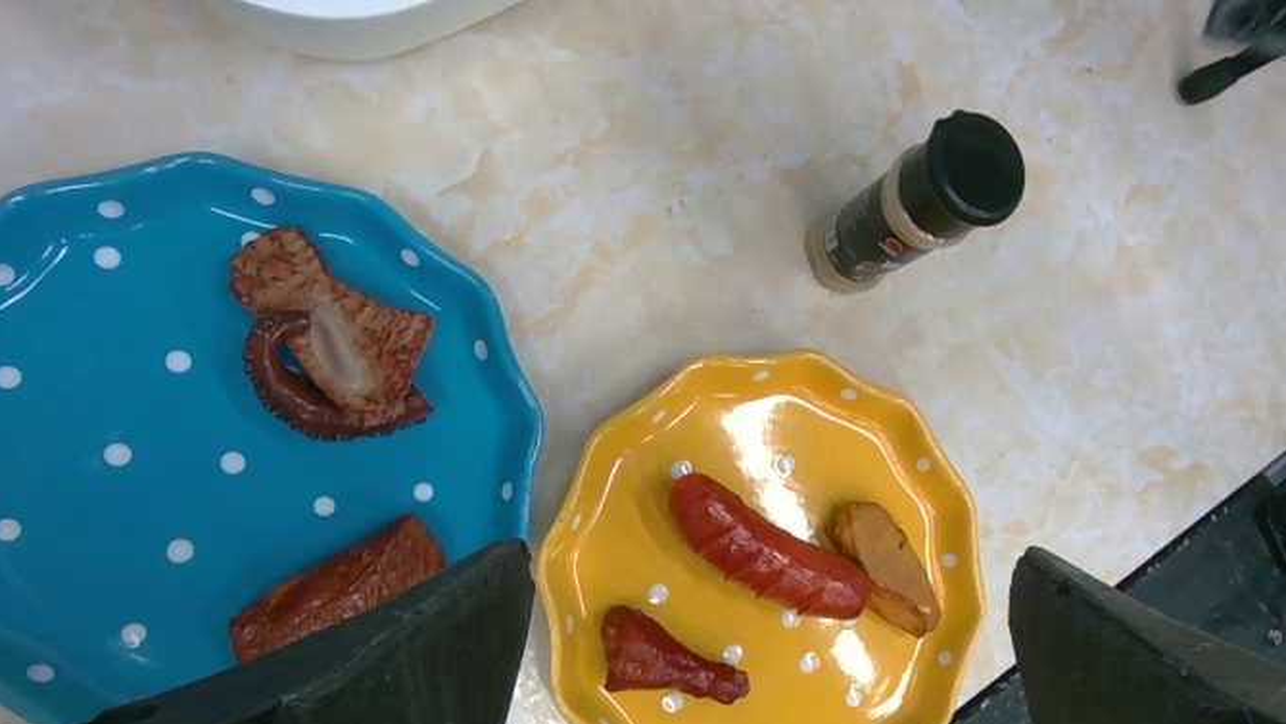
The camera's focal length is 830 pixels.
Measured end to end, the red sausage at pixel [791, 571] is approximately 9 cm.
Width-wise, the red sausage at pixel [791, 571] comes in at 3 cm.
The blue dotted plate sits 27 cm from the camera.
